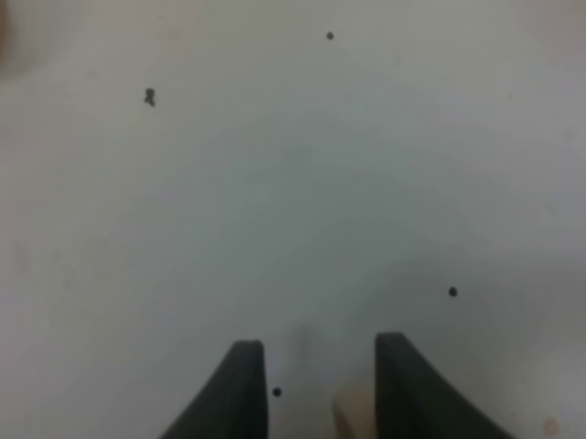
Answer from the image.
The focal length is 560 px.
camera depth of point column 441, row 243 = 0.20 meters.
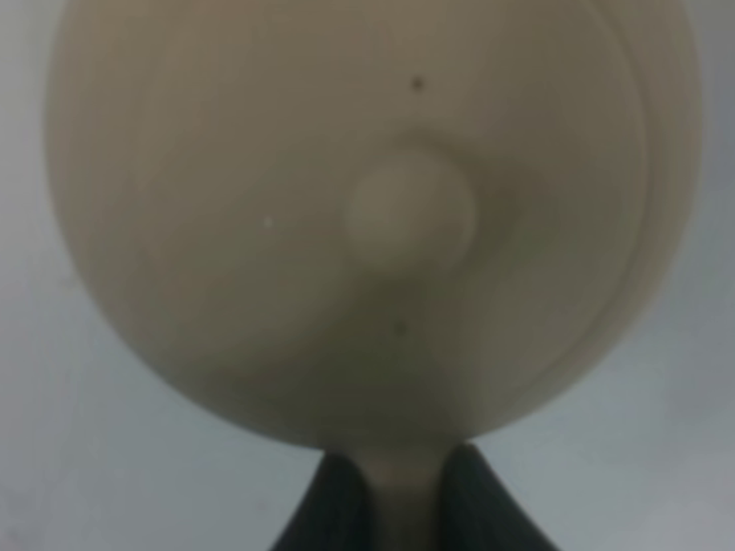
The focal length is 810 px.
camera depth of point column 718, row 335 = 0.17 meters.
